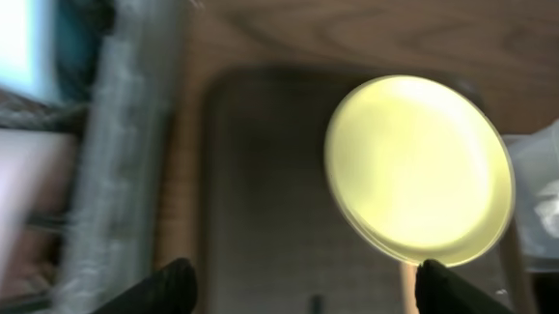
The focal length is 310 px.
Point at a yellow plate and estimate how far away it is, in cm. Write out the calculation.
Location: (418, 166)
Opposite edges: (326, 171), (511, 171)
Size in the image = 511 - 326 = 185 px
Actual size ~ 18.3 cm
Depth = focal length * actual size / size in the image = 310 * 18.3 / 185 = 30.7 cm
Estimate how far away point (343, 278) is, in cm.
27.1
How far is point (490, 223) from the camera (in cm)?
29.3
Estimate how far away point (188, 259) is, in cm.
25.4
